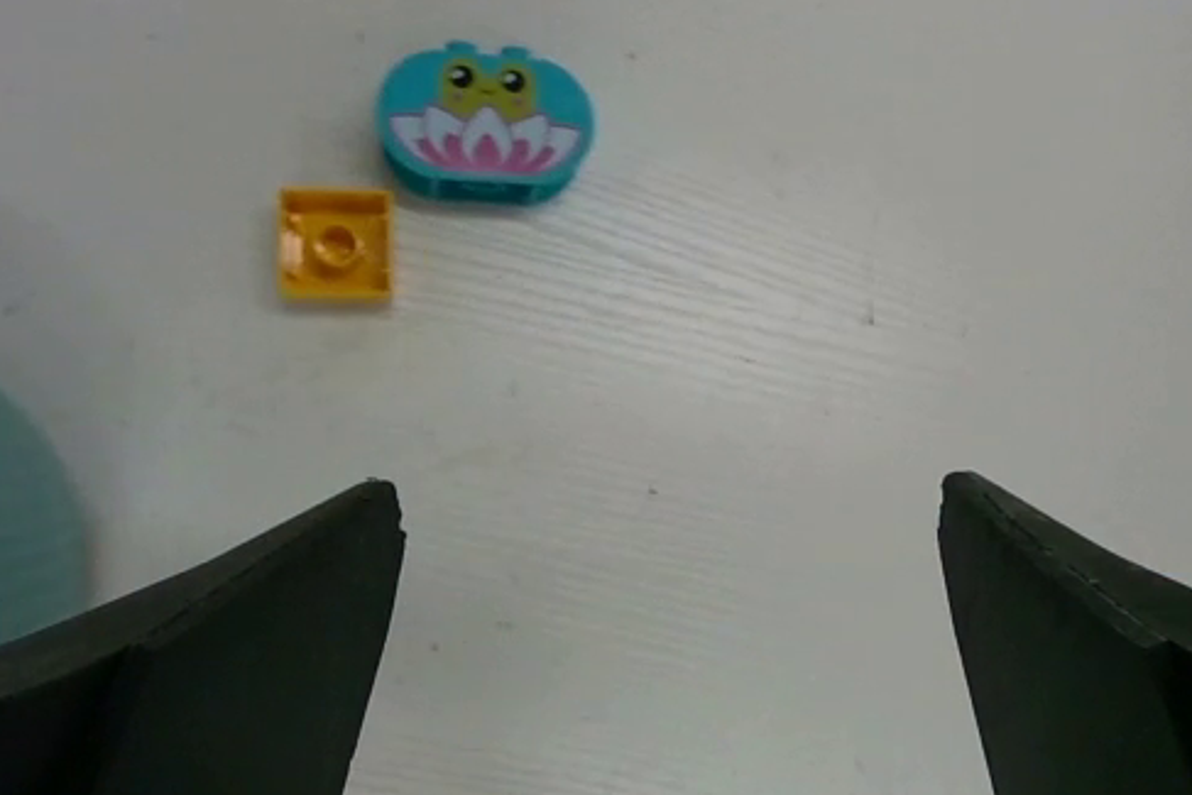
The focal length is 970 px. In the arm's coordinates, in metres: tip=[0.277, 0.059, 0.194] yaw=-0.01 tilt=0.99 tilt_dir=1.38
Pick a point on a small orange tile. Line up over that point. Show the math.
Small orange tile: pixel (336, 231)
Where the gripper would land: (548, 481)
Gap right in the picture ≈ -0.065 m
Gap up in the picture ≈ 0.074 m
Picture right, in the arm's axes = (cos(yaw), sin(yaw)) = (cos(-0.01), sin(-0.01)) = (1.000, -0.010)
Picture up, in the arm's axes = (-sin(yaw), cos(yaw)) = (0.010, 1.000)
Move = gap right × picture right + gap up × picture up = -0.065 × (1.000, -0.010) + 0.074 × (0.010, 1.000) = (-0.064, 0.075) m
Target = tip + move = (0.277, 0.059) + (-0.064, 0.075) = (0.213, 0.134) m
Length of the move = √((-0.064)² + 0.075²) = 0.099 m
Lined up before moving (within 0.02 m)? 0.099 ≥ 0.02, so no
